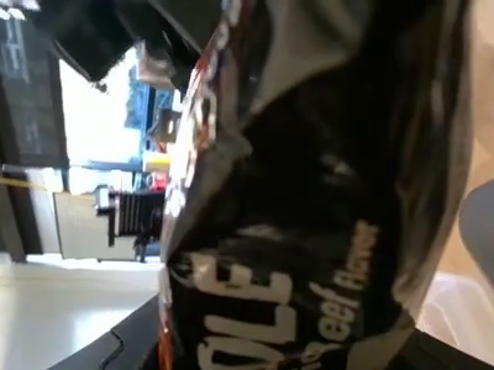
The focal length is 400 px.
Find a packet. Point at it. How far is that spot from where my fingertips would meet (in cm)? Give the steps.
Where the fingertips would meet: pixel (250, 296), depth ≈ 11.0 cm
Packet: pixel (321, 149), depth ≈ 5.1 cm
Forward = object depth - fingertip depth = 5.1 - 11.0 = -5.9 cm
Right of the fingertips ≈ 0.4 cm
Down from the fingertips ≈ -2.9 cm
Straight-line distance = sqrt(forward^2 + right^2 + down^2) = sqrt((-5.9)^2 + 0.4^2 + (-2.9)^2) = 6.6 cm
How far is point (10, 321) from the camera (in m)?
3.873
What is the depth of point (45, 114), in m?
3.379
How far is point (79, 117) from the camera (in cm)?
345.0
